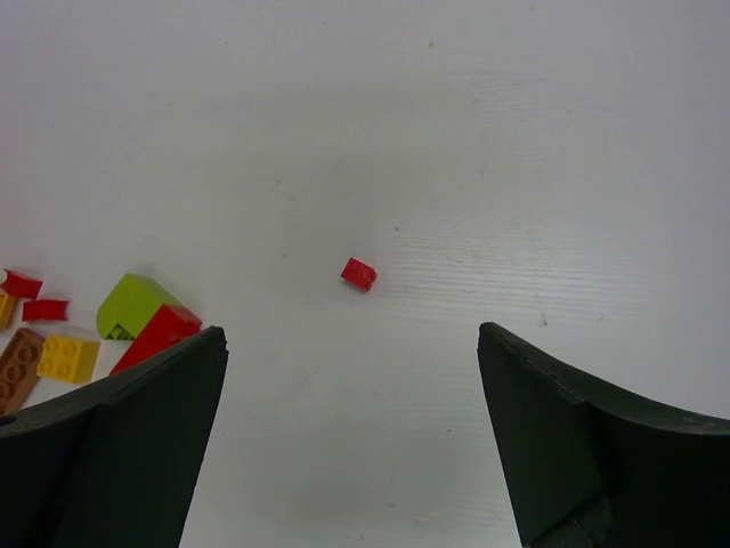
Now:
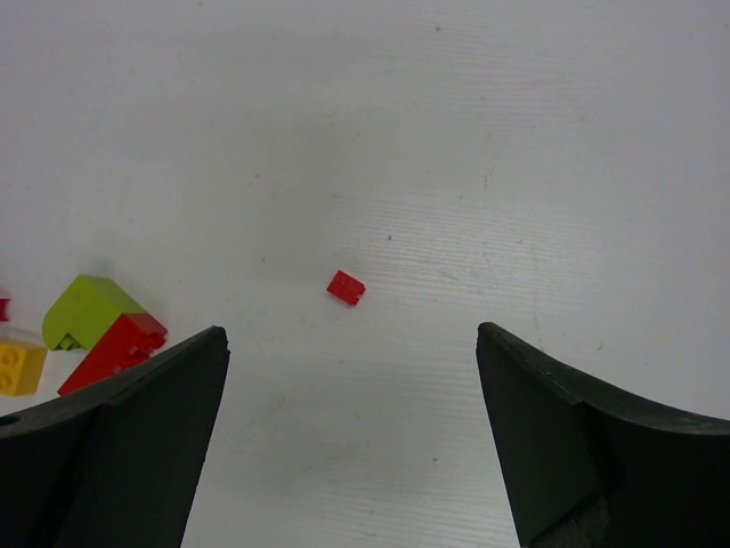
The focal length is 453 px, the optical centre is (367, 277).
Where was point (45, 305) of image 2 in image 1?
[97, 305]
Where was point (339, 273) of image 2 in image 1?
[351, 260]
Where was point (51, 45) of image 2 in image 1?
[104, 86]
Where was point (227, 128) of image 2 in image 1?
[250, 143]
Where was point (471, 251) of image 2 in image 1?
[472, 236]
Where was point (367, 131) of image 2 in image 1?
[373, 136]
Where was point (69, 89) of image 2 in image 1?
[118, 121]
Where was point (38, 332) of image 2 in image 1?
[92, 328]
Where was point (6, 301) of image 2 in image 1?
[66, 303]
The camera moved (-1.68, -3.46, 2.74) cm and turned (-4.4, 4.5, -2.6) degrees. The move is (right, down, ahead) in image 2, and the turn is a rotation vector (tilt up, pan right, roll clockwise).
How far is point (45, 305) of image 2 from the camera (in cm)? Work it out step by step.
Same point in image 1: (97, 305)
Lens distortion: small
With the camera's turn undone = (97, 305) rotated by (4.4, -4.5, 2.6) degrees = (46, 257)
Shift in y = 257 - 305 = -48 px
Pixels from centre = 257 - 277 = -20 px
Depth = (focal length × move down - pixels from centre × move ahead) / shift = (453 × (-3.46) - (-20) × 2.74) / (-48) = (-1567.38 - (-54.8)) / (-48) = -1512.58 / (-48) = 31.5 cm
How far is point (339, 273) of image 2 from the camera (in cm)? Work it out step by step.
Same point in image 1: (351, 260)
Lens distortion: small
With the camera's turn undone = (351, 260) rotated by (4.4, -4.5, 2.6) degrees = (317, 223)
Shift in y = 223 - 273 = -50 px
Pixels from centre = 223 - 277 = -54 px
Depth = (focal length × move down - pixels from centre × move ahead) / shift = (453 × (-3.46) - (-54) × 2.74) / (-50) = (-1567.38 - (-147.96)) / (-50) = -1419.42 / (-50) = 28.4 cm
